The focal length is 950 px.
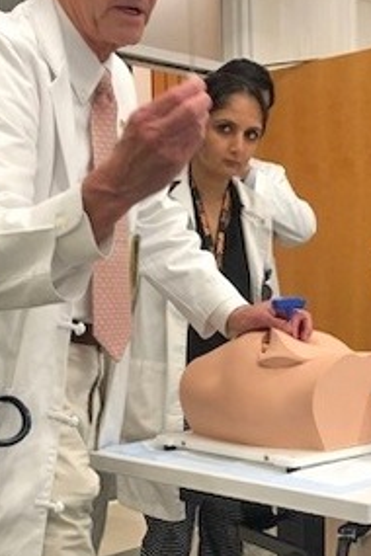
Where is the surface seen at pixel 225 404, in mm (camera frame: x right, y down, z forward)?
(62, 196, 1461)

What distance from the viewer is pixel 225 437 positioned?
1.47 metres

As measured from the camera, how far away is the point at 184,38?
4.69m

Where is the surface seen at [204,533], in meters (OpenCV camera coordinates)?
(0.04, 0.58, 2.10)

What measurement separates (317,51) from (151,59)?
780 millimetres

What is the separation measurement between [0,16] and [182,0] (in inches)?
137

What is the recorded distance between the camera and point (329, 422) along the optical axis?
1.35m

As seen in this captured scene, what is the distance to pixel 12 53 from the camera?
1.28 meters

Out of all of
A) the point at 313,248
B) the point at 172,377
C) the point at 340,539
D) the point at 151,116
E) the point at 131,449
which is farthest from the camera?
the point at 313,248

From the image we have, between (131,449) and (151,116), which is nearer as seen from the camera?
(151,116)

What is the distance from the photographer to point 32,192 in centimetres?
123

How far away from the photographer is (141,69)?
15.0 ft

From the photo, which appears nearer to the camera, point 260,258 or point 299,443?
point 299,443

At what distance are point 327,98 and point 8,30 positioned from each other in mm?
3113

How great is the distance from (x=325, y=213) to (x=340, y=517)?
3.28 meters

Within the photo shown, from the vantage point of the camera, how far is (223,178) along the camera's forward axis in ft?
7.10

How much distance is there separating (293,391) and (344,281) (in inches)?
115

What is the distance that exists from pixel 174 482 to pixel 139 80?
366 centimetres

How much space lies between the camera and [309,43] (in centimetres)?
456

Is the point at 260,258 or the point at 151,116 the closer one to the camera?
the point at 151,116

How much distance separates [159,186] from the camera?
3.44 ft

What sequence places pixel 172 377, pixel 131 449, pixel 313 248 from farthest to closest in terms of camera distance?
1. pixel 313 248
2. pixel 172 377
3. pixel 131 449

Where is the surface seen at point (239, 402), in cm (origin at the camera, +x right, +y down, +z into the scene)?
(8, 19, 144)
